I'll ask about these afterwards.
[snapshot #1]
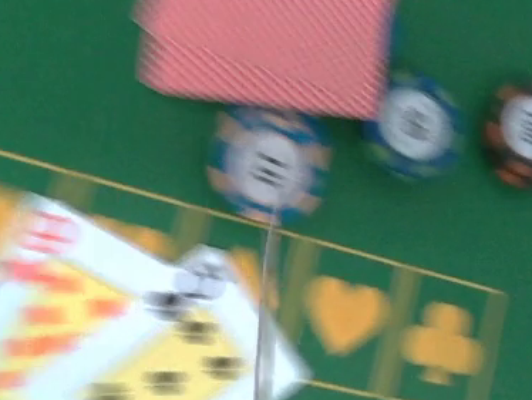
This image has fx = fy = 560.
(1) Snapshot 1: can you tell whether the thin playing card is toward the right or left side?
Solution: Left
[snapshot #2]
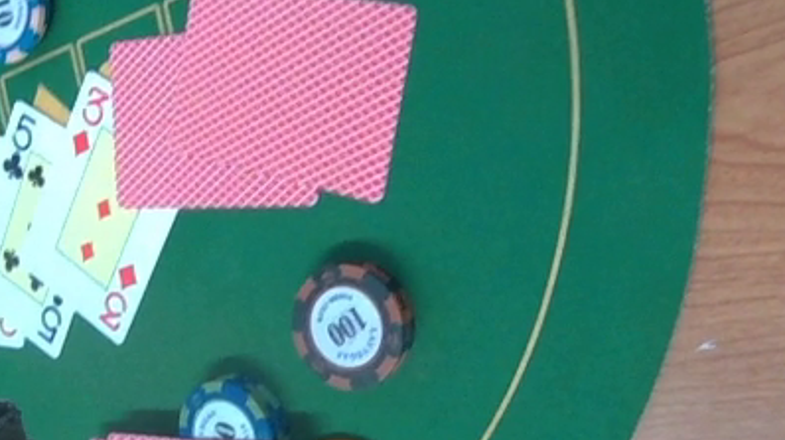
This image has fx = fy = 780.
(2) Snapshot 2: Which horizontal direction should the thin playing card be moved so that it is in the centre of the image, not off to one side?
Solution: Right
